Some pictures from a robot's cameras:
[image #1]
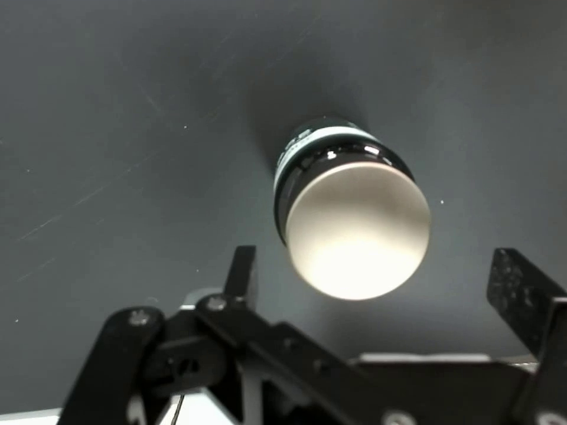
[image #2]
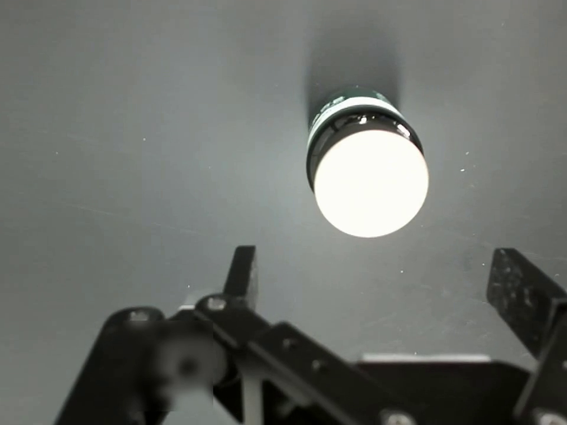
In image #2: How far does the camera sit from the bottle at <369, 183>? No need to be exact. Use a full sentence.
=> Seen from the camera, the bottle at <369, 183> lies at a depth of 19 cm.
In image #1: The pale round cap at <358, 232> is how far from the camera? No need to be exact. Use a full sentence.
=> Measured from the camera, the pale round cap at <358, 232> is 16 cm away.
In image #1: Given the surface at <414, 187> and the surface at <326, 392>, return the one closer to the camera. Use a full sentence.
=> In the comparison between the surface at <414, 187> and the surface at <326, 392>, the closer to the camera is the surface at <326, 392>.
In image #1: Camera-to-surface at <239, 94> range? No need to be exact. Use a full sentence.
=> From the lens, the surface at <239, 94> is about 26 cm away.
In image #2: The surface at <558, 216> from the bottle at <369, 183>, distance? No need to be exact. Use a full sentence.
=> The distance from the surface at <558, 216> to the bottle at <369, 183> is 22 cm.
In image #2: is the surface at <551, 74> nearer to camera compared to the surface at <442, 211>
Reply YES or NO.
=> YES
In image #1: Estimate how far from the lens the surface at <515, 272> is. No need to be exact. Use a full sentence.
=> Seen from the camera, the surface at <515, 272> lies at a depth of 14 cm.
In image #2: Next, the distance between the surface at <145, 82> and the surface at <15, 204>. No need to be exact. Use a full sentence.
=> The surface at <15, 204> lies at a distance from the surface at <145, 82> of about 15 cm.
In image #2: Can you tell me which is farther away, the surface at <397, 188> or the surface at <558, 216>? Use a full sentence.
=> Of the surface at <397, 188> and the surface at <558, 216>, the one farther from the camera is the surface at <558, 216>.
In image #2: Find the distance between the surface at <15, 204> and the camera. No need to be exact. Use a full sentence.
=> From the lens, the surface at <15, 204> is about 36 cm away.
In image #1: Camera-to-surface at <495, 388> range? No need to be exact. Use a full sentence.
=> Along the camera's viewing axis, the surface at <495, 388> is 9 cm out.
